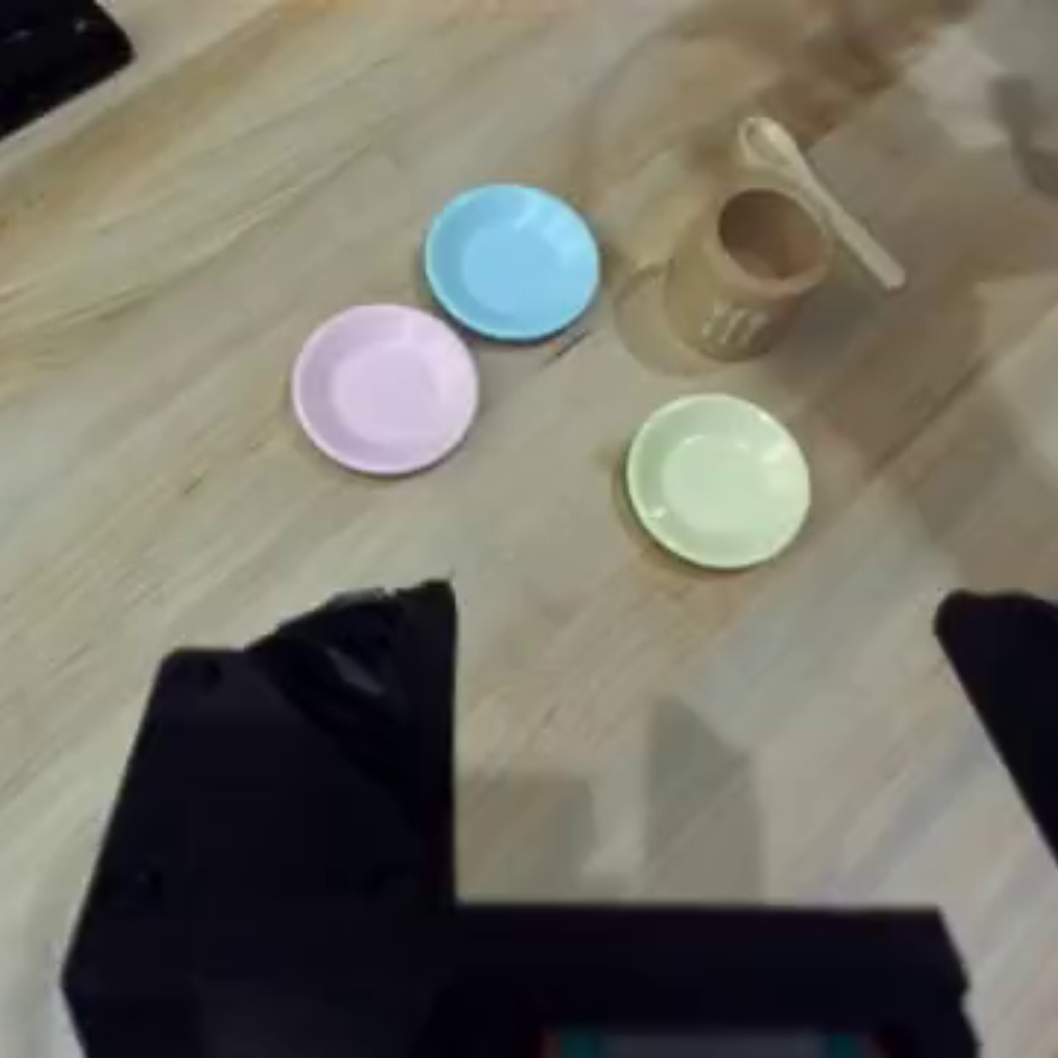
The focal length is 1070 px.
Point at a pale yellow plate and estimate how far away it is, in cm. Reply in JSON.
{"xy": [721, 480], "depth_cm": 46.6}
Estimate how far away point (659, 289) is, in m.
0.497
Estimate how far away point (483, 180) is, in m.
0.506
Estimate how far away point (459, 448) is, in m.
0.464
